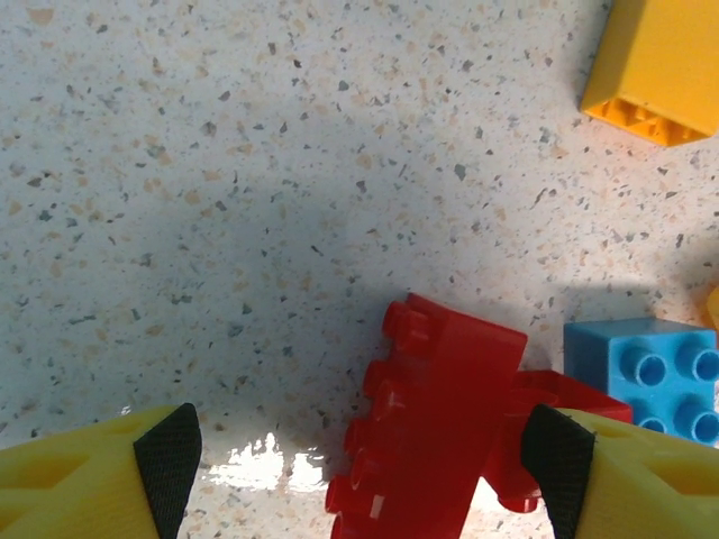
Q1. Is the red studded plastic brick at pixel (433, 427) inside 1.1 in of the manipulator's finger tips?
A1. Yep.

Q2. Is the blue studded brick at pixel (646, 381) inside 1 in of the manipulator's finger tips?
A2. Nope.

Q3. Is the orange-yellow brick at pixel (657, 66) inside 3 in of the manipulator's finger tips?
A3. Nope.

